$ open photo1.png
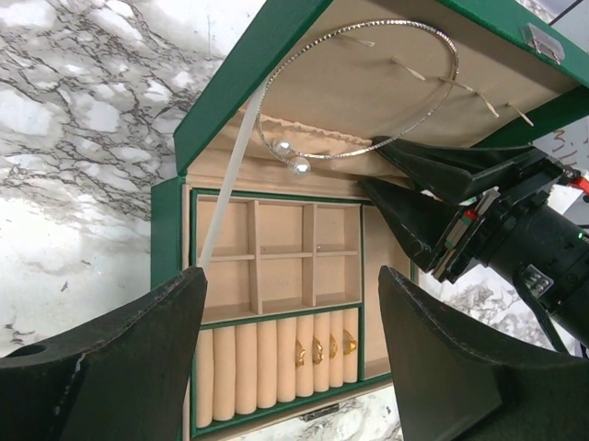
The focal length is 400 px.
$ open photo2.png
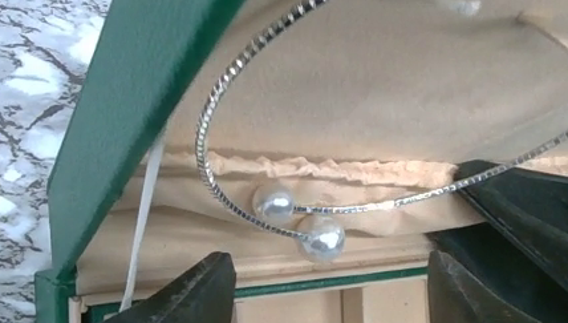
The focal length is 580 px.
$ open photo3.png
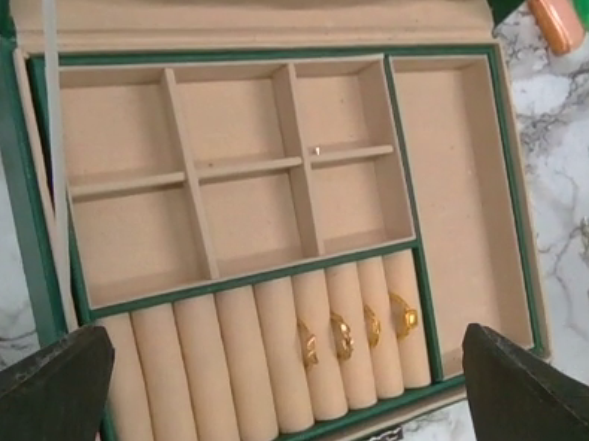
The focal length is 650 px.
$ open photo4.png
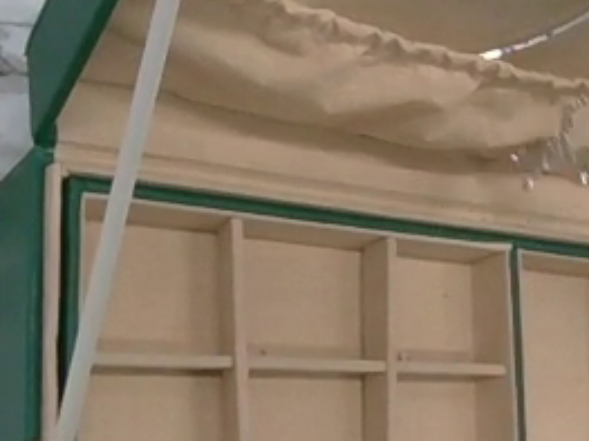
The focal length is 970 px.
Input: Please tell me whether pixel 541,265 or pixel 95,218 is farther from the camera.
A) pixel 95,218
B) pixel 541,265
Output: B)
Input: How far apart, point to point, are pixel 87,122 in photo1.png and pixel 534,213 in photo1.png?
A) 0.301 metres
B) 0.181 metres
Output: A)
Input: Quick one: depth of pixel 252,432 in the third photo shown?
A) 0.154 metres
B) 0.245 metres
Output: B)
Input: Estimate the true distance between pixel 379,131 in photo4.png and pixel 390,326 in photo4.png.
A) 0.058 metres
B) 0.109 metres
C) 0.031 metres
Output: A)
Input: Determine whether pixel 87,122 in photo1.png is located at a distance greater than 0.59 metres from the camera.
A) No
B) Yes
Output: A)
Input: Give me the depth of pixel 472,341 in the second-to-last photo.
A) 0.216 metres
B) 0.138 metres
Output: B)
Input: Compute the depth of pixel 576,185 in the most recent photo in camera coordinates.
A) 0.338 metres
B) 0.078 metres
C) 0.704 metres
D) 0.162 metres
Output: A)
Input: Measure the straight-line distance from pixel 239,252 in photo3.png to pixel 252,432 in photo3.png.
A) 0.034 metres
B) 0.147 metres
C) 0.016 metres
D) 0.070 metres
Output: D)
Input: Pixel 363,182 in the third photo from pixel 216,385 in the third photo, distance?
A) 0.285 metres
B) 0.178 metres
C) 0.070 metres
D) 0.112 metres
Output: D)
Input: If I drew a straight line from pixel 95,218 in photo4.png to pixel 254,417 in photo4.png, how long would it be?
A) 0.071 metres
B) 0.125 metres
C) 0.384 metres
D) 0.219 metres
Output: A)
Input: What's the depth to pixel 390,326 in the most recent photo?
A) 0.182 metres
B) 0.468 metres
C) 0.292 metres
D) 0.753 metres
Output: C)
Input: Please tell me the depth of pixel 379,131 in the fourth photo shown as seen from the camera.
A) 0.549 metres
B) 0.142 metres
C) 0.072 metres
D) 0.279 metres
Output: D)
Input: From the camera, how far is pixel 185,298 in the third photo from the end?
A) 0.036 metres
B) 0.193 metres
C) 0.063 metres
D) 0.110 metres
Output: D)
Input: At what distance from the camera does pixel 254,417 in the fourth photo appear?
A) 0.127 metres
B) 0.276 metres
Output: B)
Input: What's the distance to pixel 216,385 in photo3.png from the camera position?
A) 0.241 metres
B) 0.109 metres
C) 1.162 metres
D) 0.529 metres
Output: A)
